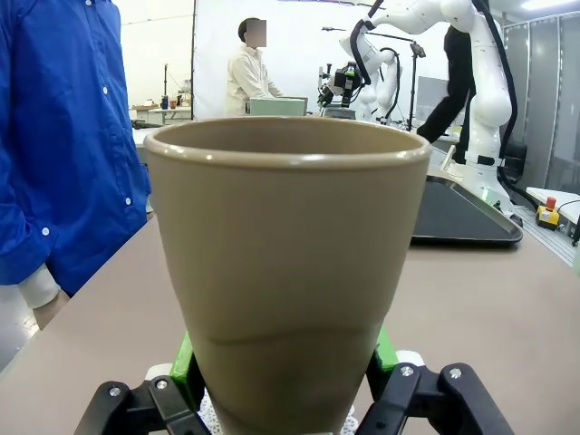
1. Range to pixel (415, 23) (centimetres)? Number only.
85.4
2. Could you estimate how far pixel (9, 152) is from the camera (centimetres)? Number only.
38.8
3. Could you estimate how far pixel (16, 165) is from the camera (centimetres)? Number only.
41.1
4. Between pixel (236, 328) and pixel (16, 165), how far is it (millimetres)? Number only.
559
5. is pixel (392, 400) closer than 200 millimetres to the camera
yes
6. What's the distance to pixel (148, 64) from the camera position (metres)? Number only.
3.495
